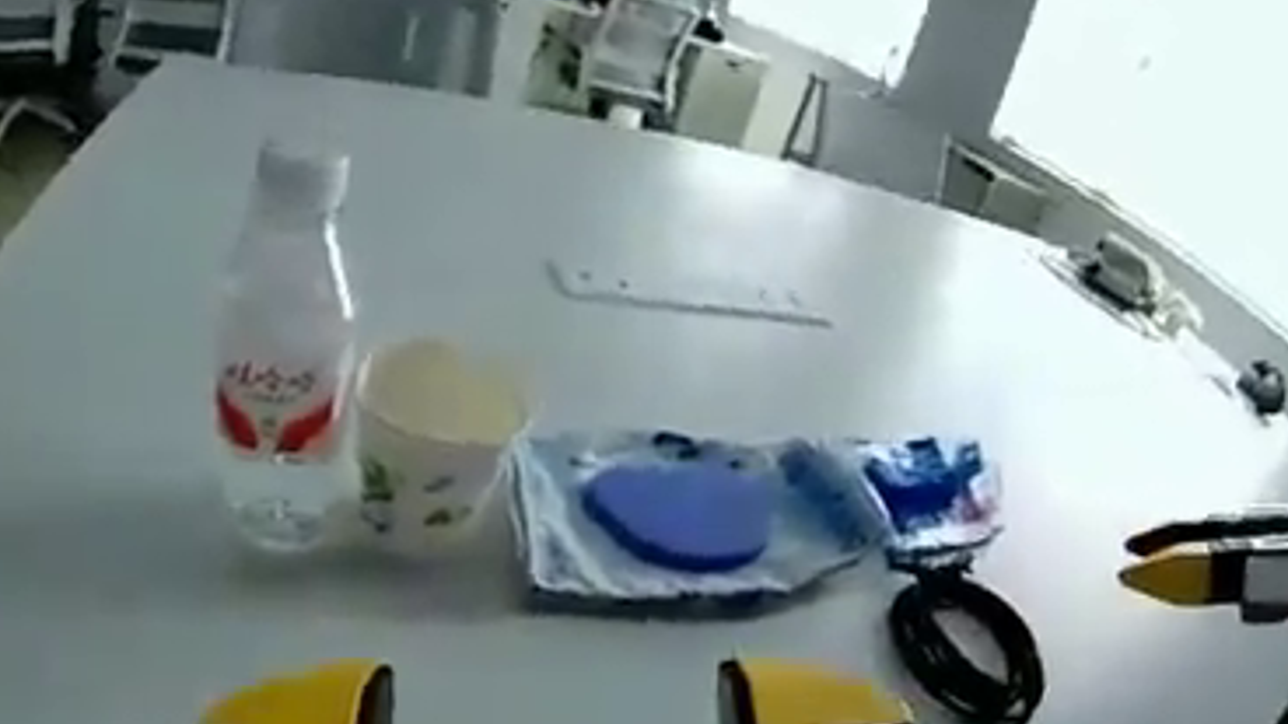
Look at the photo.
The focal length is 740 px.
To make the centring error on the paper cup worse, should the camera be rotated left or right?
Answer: right
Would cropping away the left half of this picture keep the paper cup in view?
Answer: no
